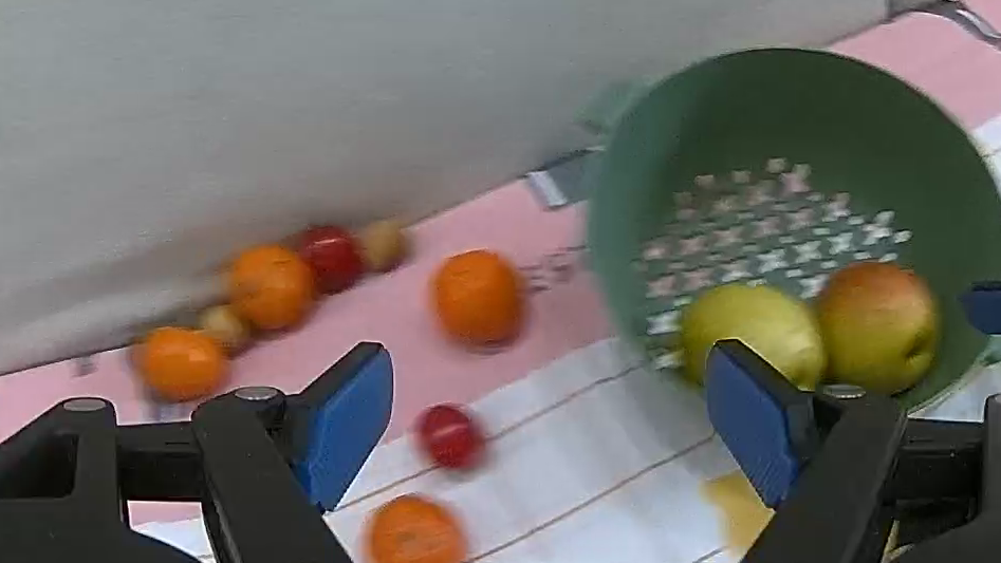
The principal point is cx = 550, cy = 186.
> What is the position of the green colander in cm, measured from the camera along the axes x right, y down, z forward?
12.3, -3.2, 40.9
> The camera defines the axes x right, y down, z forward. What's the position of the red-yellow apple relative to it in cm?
12.7, 6.0, 30.3
